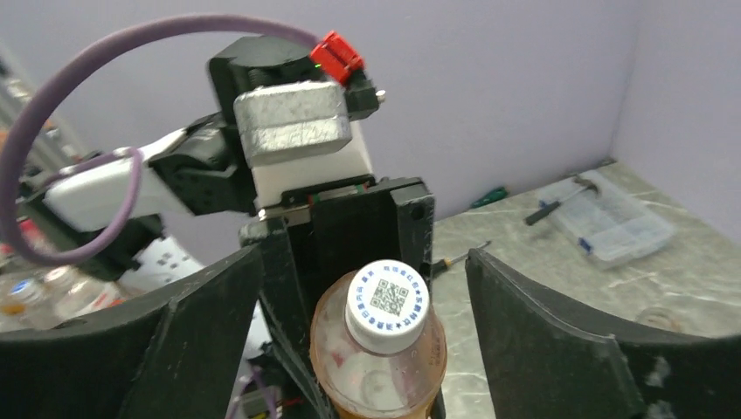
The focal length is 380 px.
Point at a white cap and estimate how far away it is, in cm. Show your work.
Position in the image: (387, 309)
Opposite edges: (377, 353), (396, 261)
Size in pixels = sqrt((396 - 377)^2 + (353 - 261)^2) = 94 px
Physical size: about 3.3 cm
Distance = focal length * physical size / size in pixels = 380 * 3.3 / 94 = 13.3 cm
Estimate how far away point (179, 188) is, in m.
0.285
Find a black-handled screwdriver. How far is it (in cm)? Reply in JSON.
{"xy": [443, 264], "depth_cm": 72.0}
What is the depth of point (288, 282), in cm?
17.9
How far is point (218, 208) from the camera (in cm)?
28.5
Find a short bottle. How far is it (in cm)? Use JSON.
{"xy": [379, 353], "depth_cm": 13.7}
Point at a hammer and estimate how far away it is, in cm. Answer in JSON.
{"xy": [587, 185], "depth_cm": 72.5}
